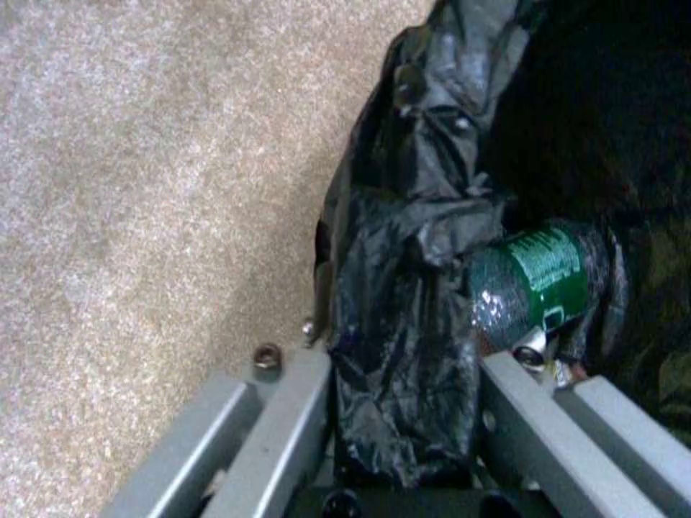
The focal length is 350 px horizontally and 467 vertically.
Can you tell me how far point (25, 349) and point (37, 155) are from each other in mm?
109

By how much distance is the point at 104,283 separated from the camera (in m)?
0.276

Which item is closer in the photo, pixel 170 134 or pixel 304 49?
pixel 170 134

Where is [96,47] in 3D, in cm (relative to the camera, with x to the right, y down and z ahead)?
(-20.1, -12.8, 28.4)

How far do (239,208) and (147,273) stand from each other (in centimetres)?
8.4

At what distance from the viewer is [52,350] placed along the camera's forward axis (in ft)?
0.863

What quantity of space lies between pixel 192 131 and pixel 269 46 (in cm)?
9.4

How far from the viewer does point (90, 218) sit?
276 mm

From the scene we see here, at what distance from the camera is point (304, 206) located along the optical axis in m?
0.332

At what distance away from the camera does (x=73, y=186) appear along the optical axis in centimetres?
27.3

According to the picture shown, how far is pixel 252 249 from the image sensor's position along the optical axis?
1.033ft

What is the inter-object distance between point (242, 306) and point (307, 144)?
0.419 feet

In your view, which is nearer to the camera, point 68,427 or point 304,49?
point 68,427

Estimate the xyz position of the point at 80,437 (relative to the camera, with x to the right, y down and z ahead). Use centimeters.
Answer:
(-19.9, 10.2, 26.6)

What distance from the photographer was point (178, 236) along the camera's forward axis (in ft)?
0.971

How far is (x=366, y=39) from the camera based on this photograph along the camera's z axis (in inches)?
14.24

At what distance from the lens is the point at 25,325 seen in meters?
0.258

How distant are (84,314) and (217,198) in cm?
12.0

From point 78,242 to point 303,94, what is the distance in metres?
0.209

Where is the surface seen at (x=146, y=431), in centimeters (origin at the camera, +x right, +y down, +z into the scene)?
(-15.8, 10.4, 28.1)

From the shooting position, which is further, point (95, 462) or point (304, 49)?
point (304, 49)
